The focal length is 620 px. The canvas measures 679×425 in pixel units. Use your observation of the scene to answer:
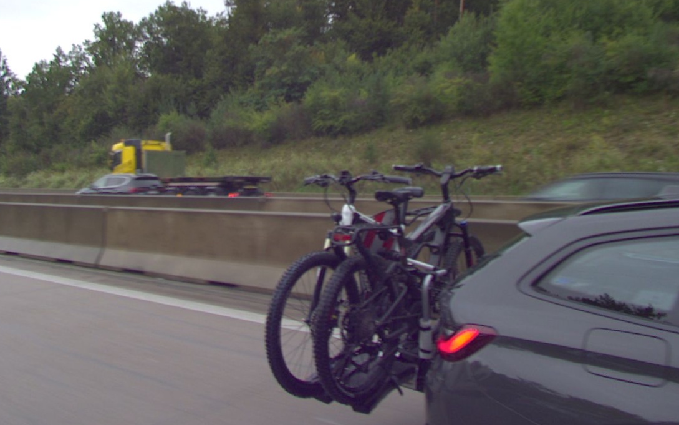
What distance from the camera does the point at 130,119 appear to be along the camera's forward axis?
73.5m

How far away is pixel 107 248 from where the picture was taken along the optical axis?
1007cm

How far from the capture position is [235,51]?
74.4 metres

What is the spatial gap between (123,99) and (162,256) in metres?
72.2

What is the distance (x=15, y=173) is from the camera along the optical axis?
61.3 metres

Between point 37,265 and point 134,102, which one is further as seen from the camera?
point 134,102

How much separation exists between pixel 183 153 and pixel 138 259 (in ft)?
62.0

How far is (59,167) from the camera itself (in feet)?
186

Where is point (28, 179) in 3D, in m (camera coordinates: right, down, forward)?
(-31.26, -3.12, 58.98)

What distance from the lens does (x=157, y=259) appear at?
369 inches

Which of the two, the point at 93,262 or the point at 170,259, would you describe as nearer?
the point at 170,259

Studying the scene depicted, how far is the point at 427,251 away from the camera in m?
2.99

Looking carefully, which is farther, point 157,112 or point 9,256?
point 157,112

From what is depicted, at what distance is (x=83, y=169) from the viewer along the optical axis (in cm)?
5663

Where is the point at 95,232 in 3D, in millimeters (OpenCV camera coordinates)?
(-4231, 346, 10337)

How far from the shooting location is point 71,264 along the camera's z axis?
412 inches

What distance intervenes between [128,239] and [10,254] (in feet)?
12.5

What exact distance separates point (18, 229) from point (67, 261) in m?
2.02

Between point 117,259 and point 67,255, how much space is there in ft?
4.96

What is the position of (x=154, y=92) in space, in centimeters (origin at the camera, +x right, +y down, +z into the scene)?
(-2330, -1454, 7500)

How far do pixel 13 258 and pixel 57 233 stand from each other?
1571 millimetres

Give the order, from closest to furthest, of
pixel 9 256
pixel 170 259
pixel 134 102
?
pixel 170 259
pixel 9 256
pixel 134 102

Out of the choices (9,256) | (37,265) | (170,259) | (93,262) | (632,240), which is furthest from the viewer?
(9,256)
